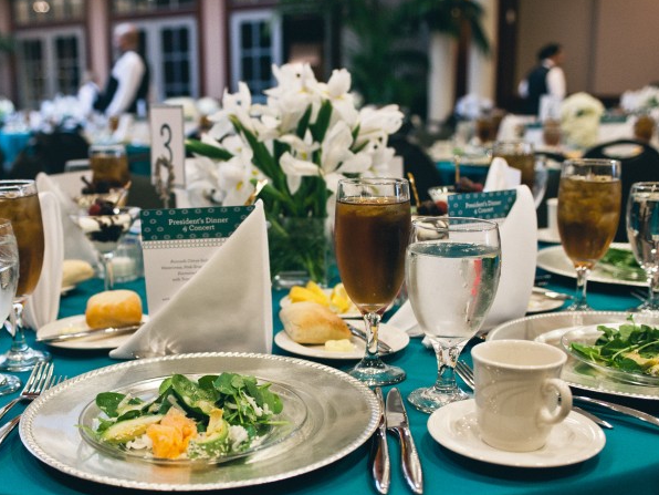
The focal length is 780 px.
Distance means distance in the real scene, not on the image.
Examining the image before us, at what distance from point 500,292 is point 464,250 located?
34 centimetres

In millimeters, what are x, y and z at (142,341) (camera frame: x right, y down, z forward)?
(-272, 136, 1102)

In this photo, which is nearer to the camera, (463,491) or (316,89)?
(463,491)

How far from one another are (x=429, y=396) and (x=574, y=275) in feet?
2.38

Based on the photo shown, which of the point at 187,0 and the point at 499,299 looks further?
the point at 187,0

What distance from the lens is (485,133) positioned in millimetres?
5339

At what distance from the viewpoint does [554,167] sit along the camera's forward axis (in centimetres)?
407

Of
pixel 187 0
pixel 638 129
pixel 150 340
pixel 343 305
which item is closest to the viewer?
pixel 150 340

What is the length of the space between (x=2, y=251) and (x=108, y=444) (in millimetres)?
345

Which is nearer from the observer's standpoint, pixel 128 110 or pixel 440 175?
pixel 440 175

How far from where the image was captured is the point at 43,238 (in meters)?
1.20

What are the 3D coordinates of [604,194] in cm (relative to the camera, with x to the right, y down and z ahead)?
(46, -9, 136)

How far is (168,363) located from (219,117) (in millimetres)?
664

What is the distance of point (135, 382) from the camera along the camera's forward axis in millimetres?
959

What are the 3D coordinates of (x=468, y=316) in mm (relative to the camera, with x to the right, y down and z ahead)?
(163, 82, 933)

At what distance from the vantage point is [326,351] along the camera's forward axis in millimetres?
1138

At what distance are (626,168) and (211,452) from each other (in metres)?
2.99

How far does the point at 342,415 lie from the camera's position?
2.84 ft

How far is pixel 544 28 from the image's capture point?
11.2m

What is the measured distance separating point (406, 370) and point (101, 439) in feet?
1.59

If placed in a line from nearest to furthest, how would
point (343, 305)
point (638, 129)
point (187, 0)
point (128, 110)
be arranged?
point (343, 305) → point (638, 129) → point (128, 110) → point (187, 0)

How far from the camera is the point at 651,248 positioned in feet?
4.22

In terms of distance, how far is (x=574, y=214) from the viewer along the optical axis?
4.51ft
